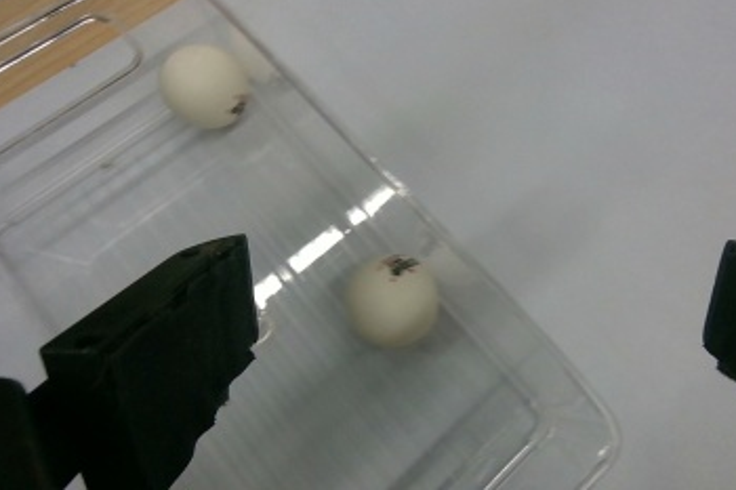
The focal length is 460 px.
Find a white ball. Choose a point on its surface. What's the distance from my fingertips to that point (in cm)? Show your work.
Where the fingertips would meet: at (476, 268), depth ≈ 11.4 cm
White ball: at (202, 83), depth ≈ 21.3 cm
Ahead = object depth − fingertip depth = 21.3 − 11.4 = 9.9 cm
Right of the fingertips ≈ -12.0 cm
Down from the fingertips ≈ -8.0 cm
Total distance = √(ahead² + right² + down²) = √(9.9² + (-12.0)² + (-8.0)²) = 17.5 cm
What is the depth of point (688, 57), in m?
0.269
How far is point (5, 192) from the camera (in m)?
0.233
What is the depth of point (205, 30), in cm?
26.4
